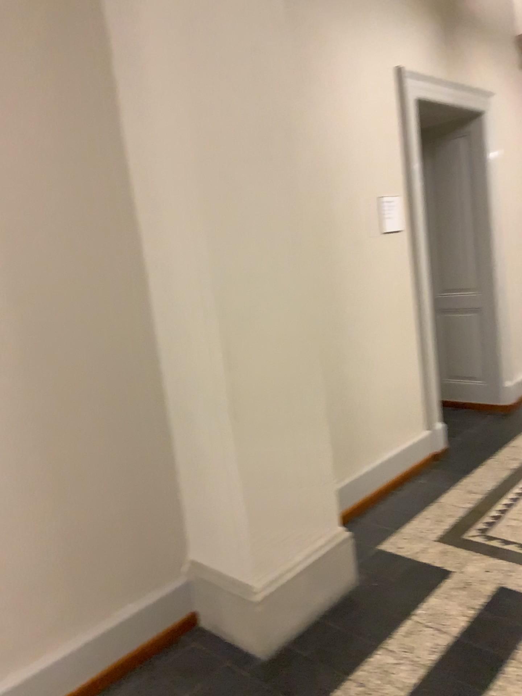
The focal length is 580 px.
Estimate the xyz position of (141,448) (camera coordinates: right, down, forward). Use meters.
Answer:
(-0.45, 0.41, 2.21)

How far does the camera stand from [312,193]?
2293 millimetres

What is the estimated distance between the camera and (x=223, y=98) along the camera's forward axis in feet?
6.40

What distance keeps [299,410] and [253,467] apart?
301 millimetres

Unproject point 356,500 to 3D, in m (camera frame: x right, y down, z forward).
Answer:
(0.53, 0.88, 3.17)

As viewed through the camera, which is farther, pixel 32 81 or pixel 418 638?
pixel 418 638

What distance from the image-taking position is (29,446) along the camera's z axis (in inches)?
74.7

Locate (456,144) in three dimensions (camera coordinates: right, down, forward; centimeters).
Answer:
(158, -157, 462)

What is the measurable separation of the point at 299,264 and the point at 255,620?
136cm

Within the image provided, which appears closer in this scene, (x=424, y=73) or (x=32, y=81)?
(x=32, y=81)

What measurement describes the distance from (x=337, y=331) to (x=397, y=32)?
193 centimetres

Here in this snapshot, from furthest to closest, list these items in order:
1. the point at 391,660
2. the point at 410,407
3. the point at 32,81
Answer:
the point at 410,407 → the point at 391,660 → the point at 32,81

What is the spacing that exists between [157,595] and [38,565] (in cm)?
53

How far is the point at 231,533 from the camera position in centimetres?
223

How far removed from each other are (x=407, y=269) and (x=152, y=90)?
6.64 feet

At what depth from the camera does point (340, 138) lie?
9.96ft

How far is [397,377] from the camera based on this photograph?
11.4 ft

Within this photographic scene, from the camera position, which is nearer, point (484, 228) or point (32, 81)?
point (32, 81)

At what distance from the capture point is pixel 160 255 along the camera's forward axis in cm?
220

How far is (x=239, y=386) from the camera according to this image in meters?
2.04

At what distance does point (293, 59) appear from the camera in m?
2.22

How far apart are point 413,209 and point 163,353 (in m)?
2.01

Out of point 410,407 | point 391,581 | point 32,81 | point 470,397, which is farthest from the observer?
point 470,397
